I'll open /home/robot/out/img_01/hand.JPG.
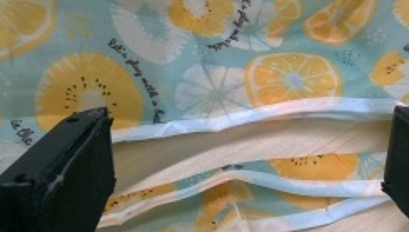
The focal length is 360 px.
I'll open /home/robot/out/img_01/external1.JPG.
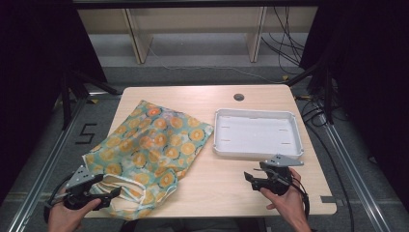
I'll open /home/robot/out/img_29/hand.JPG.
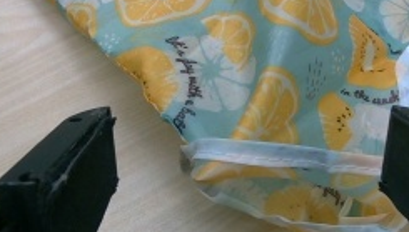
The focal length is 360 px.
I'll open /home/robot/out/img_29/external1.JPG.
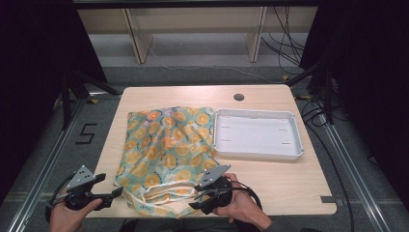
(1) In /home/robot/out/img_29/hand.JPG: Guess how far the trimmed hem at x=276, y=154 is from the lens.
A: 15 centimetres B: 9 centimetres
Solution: A
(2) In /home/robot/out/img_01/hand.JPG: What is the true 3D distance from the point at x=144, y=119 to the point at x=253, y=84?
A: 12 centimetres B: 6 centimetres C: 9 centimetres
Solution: B
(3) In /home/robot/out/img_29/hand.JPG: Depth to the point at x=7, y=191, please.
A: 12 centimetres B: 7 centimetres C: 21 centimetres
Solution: B
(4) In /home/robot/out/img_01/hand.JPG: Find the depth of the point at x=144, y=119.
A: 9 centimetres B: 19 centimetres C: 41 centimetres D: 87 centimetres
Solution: B
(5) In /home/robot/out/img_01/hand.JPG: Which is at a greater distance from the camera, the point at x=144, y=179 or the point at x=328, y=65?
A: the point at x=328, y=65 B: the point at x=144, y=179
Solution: A
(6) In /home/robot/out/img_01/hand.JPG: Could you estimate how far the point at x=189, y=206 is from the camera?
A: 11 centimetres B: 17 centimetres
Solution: B
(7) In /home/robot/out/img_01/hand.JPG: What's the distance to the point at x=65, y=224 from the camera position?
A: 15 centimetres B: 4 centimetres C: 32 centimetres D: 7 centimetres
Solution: D
